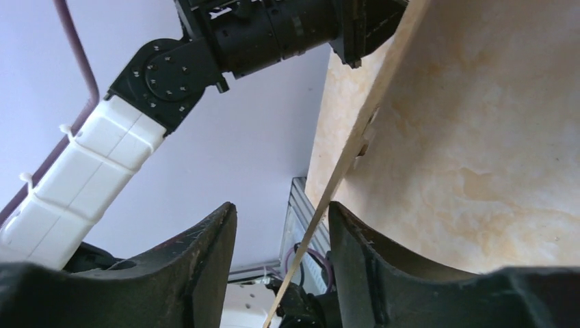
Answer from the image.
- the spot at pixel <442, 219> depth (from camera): 11.8 inches.
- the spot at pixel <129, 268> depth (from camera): 2.7 inches.
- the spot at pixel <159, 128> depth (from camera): 9.5 inches.
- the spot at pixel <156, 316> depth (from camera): 2.4 inches.
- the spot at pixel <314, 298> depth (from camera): 17.5 inches.
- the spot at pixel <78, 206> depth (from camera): 9.8 inches.
